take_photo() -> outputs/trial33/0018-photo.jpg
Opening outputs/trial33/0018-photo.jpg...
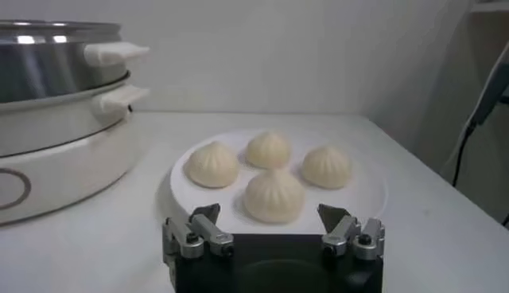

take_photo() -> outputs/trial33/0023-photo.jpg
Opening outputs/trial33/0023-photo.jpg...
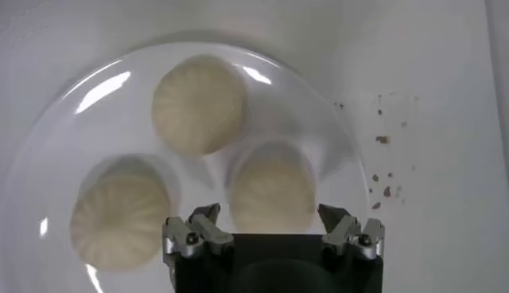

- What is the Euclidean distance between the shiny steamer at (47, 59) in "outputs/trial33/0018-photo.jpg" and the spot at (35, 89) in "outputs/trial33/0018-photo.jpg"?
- 3.4 centimeters
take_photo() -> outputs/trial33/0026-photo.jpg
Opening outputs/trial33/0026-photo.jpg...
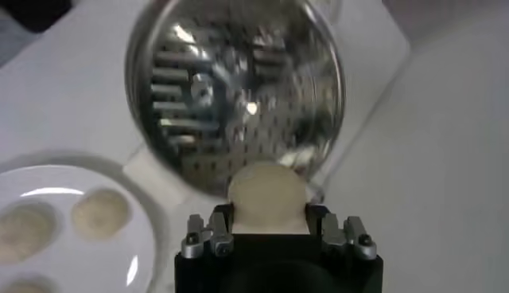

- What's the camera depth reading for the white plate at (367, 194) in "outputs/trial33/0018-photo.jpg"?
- 35.7 centimeters
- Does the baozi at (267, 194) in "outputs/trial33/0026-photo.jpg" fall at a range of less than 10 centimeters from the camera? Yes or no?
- no
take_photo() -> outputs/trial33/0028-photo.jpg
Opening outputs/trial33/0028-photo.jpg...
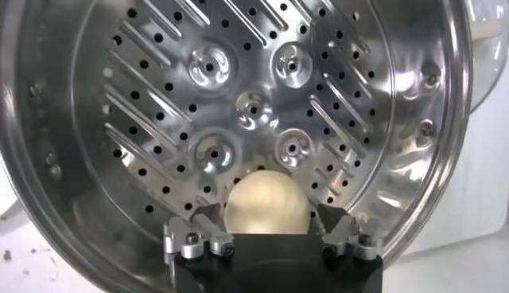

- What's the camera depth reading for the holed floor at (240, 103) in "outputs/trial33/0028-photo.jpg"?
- 22.4 centimeters
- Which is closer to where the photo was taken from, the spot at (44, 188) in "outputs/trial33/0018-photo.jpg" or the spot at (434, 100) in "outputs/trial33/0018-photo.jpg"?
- the spot at (44, 188) in "outputs/trial33/0018-photo.jpg"
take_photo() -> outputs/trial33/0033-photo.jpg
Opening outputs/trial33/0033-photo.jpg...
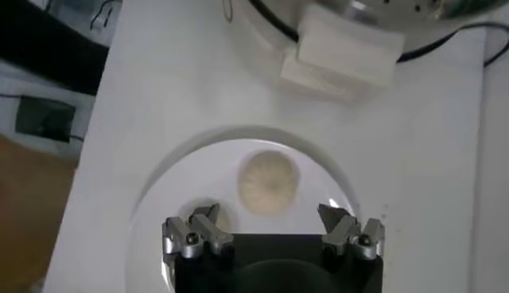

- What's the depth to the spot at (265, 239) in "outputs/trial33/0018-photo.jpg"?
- 15.7 centimeters
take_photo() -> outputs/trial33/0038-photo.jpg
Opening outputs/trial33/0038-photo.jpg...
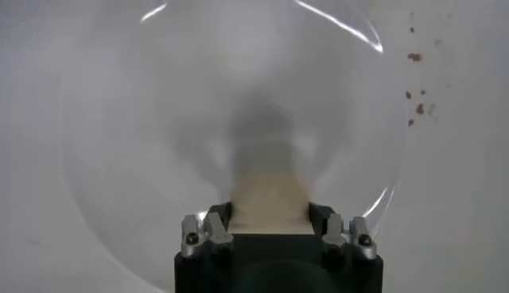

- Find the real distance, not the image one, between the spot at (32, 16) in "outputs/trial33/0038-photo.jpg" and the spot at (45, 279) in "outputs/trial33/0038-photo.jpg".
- 24.4 centimeters
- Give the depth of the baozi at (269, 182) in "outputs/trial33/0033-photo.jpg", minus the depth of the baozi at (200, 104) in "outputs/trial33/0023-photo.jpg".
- 14.1 centimeters
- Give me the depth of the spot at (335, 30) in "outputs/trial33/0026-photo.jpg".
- 64.2 centimeters
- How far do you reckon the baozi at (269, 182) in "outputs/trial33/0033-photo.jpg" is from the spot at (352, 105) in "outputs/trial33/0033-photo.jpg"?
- 17.8 centimeters
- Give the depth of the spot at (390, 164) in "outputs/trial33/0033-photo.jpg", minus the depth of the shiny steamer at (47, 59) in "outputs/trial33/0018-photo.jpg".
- 12.5 centimeters
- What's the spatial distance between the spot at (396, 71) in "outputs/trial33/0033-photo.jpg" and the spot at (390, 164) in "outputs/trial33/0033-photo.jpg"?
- 14.9 centimeters
